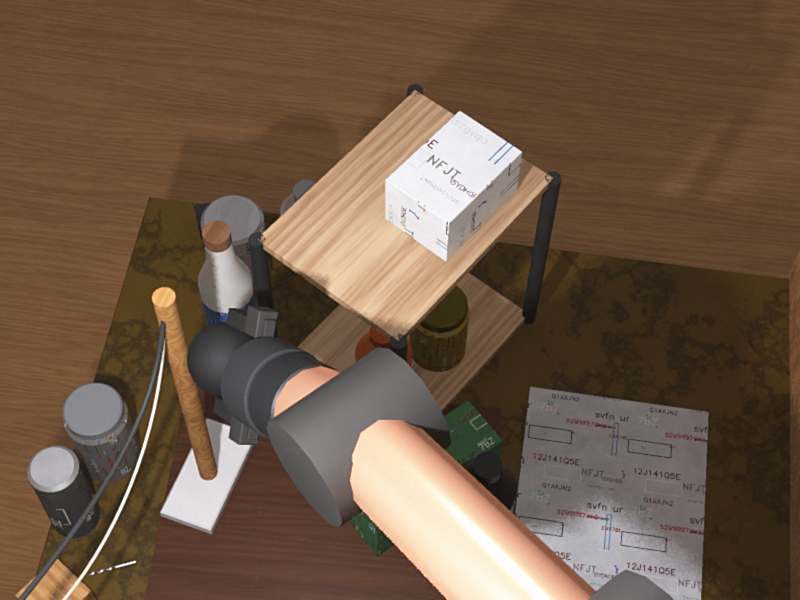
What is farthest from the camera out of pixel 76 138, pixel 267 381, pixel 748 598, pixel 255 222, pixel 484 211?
pixel 76 138

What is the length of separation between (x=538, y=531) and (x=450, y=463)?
594 mm

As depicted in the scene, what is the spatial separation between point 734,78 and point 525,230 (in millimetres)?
580

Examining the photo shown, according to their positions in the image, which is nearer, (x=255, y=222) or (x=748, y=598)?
(x=748, y=598)

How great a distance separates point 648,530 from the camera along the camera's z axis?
152.9cm

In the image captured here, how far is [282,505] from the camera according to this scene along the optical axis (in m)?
1.538

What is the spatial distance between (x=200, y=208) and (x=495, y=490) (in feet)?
1.841

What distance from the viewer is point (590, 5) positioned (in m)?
2.871

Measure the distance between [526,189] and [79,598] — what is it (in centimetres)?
62.8

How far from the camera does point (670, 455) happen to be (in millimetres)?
1577

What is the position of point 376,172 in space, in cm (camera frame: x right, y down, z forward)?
(-2.4, -13.3, 142.9)

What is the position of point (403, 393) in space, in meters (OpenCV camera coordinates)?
(0.003, 0.068, 1.003)

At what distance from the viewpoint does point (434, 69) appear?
277.4cm

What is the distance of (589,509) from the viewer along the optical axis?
5.056 ft

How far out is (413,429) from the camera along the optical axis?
0.992m

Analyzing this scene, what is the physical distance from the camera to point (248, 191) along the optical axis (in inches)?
102.69

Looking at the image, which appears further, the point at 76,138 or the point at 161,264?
the point at 76,138
